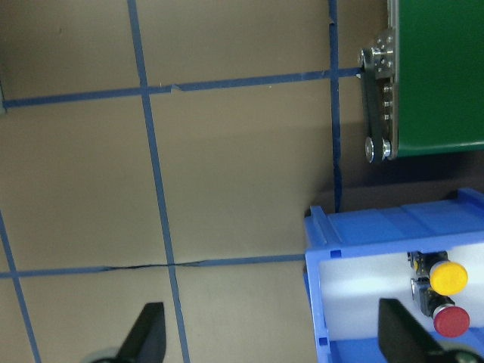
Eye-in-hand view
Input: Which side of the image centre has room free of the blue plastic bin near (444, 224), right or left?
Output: left
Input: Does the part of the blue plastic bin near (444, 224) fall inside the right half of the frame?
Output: yes
